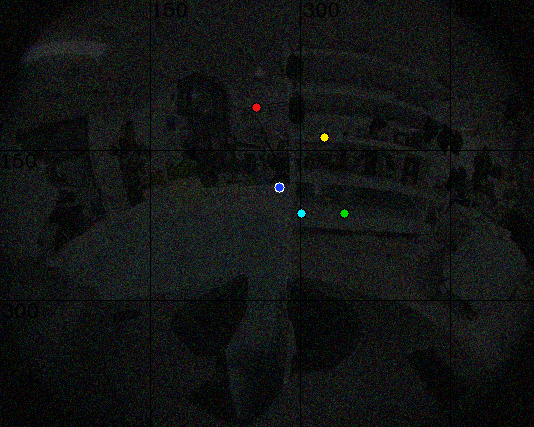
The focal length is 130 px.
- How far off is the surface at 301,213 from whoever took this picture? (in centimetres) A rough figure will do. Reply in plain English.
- The camera is separated from the surface at 301,213 by 143 cm.
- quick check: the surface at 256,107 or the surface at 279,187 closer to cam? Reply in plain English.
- Comparing the surface at 256,107 and the surface at 279,187, the smaller distance from the camera belongs to the surface at 279,187.
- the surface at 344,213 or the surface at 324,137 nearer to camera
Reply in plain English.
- For the surface at 344,213 versus the surface at 324,137, closer to the camera is the surface at 324,137.
